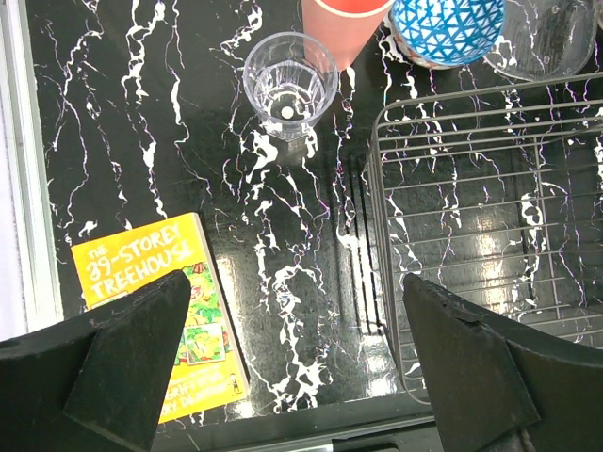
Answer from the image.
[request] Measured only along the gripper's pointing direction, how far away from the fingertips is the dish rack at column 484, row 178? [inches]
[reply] 9.3 inches
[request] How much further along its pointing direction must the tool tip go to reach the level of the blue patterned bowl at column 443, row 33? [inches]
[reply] 12.7 inches
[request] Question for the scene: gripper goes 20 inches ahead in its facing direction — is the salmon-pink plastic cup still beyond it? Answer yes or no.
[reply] No
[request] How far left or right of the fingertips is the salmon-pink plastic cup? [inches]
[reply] 1.3 inches to the right
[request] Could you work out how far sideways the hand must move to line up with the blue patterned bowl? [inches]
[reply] 5.8 inches to the right
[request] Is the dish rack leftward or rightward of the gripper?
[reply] Right
